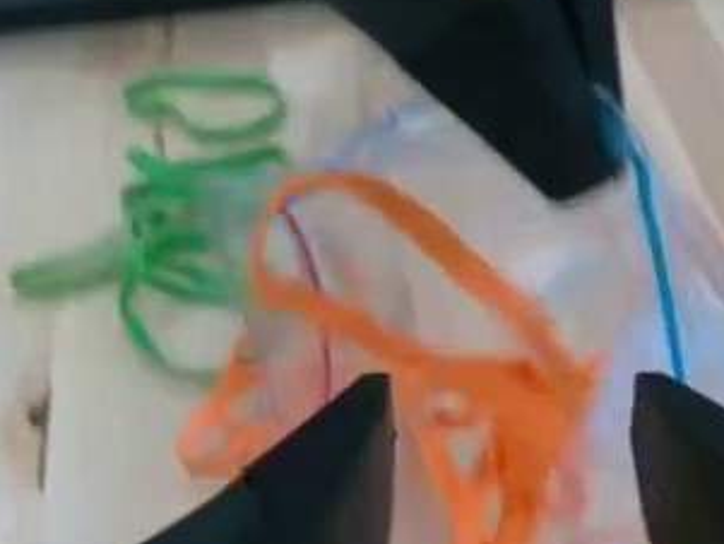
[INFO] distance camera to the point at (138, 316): 30cm.
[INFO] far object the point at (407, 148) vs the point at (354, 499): The point at (407, 148).
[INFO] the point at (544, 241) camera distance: 31cm.
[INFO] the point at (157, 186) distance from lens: 33cm.
